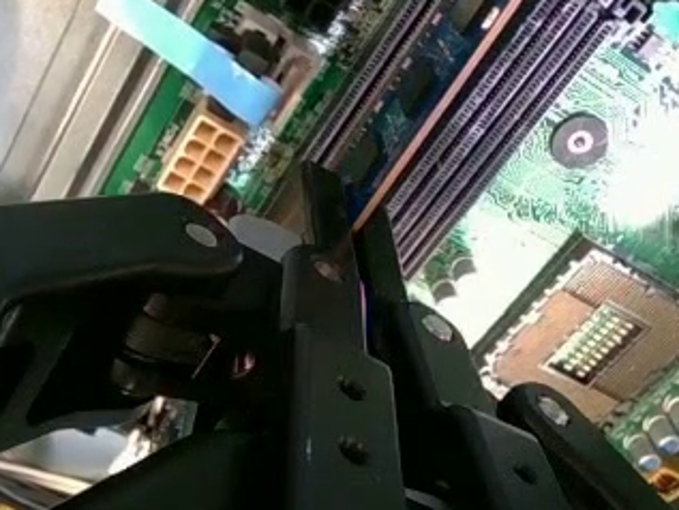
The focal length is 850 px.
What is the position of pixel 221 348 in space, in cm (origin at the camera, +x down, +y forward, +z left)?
(1.2, 11.2, 1.6)

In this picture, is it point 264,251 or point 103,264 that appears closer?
point 103,264

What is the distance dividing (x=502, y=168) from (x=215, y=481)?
0.389ft

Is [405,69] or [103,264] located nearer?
[103,264]

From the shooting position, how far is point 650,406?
22.0 cm

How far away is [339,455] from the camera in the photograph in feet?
0.266

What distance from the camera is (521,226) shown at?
7.46 inches

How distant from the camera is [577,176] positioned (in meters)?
0.183

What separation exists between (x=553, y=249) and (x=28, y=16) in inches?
4.91

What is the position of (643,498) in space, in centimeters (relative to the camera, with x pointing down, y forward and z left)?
(3.0, 10.8, -3.8)

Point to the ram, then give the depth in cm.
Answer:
[453, 86], 15.8 cm

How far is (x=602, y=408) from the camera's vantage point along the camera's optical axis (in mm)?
216

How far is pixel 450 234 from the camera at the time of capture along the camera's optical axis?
190mm

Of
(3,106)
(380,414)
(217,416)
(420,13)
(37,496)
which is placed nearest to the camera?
(380,414)

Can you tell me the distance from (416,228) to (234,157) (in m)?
0.042

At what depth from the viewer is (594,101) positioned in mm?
175

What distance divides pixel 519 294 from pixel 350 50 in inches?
2.83

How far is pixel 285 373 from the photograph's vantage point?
94 millimetres
